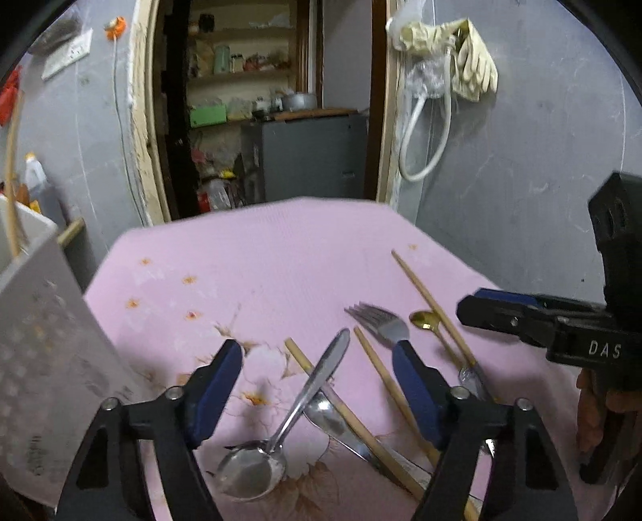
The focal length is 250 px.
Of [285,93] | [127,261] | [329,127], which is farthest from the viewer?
[285,93]

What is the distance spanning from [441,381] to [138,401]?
0.170 meters

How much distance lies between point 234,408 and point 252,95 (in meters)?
1.975

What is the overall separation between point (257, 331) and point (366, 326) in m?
0.088

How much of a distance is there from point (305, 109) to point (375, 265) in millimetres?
1083

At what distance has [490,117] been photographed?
41.1cm

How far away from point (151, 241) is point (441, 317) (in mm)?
350

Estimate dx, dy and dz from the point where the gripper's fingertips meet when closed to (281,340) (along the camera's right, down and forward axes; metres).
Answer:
(-0.027, 0.012, 0.054)

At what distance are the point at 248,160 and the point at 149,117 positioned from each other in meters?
0.743

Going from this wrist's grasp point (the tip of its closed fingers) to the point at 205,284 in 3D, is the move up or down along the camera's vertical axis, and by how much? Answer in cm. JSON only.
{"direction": "up", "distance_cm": 3.0}

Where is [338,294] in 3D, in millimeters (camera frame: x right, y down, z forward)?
(19, 14, 229)

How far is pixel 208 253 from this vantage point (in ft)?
0.855

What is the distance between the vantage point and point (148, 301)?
199mm

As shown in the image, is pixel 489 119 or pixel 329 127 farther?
pixel 329 127

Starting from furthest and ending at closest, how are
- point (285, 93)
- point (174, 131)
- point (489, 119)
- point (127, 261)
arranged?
point (285, 93) → point (174, 131) → point (489, 119) → point (127, 261)

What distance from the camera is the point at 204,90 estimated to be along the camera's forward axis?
125.0cm

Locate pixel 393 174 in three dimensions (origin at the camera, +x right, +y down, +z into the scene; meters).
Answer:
(0.241, -0.335, 0.714)

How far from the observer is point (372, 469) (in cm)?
11.1

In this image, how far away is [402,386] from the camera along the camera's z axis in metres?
0.094

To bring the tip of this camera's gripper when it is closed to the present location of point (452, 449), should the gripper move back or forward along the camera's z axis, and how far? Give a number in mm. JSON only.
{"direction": "back", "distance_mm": 84}

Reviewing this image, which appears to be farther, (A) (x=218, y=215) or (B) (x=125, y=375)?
(A) (x=218, y=215)

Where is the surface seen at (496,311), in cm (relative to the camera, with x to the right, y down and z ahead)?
(10.3, 1.8, 11.4)

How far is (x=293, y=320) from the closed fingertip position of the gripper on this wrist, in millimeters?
74

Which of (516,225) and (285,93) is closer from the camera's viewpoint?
(516,225)

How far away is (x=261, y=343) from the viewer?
182 mm

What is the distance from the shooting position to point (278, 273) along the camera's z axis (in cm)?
24.6

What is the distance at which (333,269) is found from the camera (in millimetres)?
258
